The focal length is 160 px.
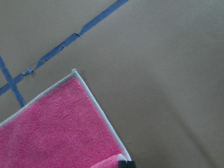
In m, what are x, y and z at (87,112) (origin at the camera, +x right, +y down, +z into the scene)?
(-0.034, 0.040, 0.224)

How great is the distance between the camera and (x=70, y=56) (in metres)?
0.239

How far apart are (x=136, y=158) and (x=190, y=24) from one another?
0.189 metres

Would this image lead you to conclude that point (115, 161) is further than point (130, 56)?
No

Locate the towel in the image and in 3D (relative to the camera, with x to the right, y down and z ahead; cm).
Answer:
(59, 122), at (-7.4, 5.5, 22.8)

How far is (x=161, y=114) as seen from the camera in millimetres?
209

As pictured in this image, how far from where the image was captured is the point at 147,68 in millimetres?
218

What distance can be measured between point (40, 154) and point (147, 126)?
0.506 ft

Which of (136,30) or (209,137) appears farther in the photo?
(136,30)

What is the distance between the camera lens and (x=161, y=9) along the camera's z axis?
0.223 meters

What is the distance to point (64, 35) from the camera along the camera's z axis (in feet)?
0.802

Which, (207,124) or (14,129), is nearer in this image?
(207,124)

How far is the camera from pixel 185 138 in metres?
0.201

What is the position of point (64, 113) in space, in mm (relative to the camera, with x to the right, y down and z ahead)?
(-68, 43, 228)

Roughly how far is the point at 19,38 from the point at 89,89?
0.474 ft

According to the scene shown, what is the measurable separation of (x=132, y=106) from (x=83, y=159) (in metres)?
0.098

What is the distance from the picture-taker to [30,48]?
0.253m

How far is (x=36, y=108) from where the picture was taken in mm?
236
